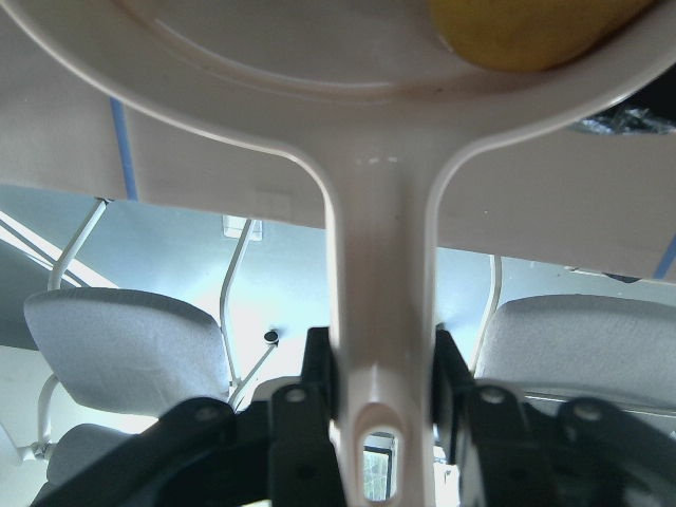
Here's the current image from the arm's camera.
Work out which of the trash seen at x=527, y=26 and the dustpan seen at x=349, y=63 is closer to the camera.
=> The trash
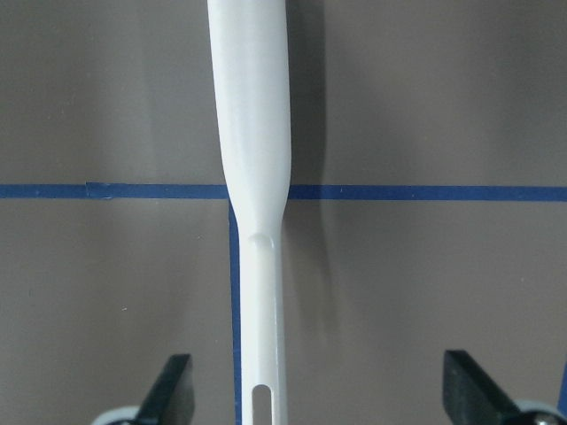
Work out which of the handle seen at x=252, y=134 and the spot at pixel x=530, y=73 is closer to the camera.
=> The handle seen at x=252, y=134
